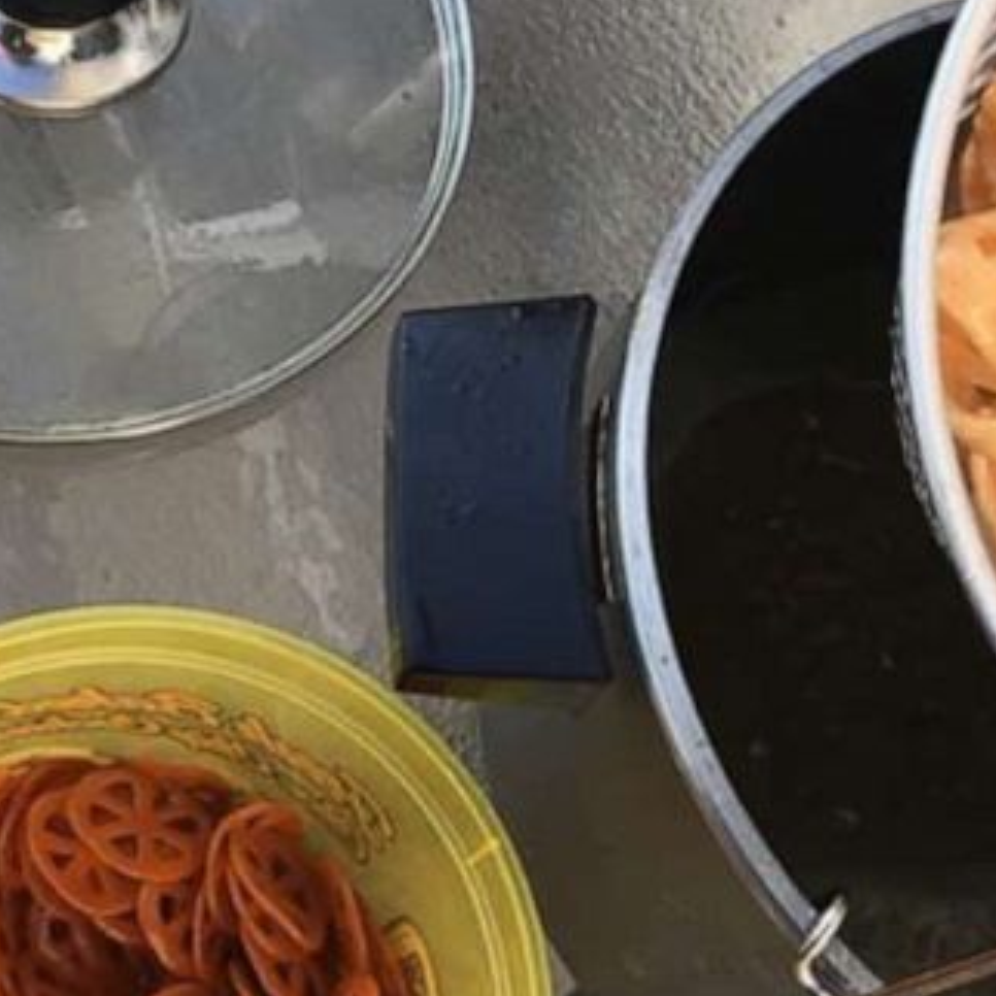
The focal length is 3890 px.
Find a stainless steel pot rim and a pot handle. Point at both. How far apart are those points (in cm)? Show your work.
Stainless steel pot rim: at (651, 595), depth ≈ 78.6 cm
Pot handle: at (493, 499), depth ≈ 79.4 cm
Gap in the image plane ≈ 3.8 cm
Depth gap = 79.4 - 78.6 = 0.8 cm
Distance = sqrt(gap in the image plane^2 + depth gap^2) = sqrt(3.8^2 + 0.8^2) = 3.9 cm
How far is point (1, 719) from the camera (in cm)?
84.9
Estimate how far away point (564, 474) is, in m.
0.796
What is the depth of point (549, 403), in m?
0.801
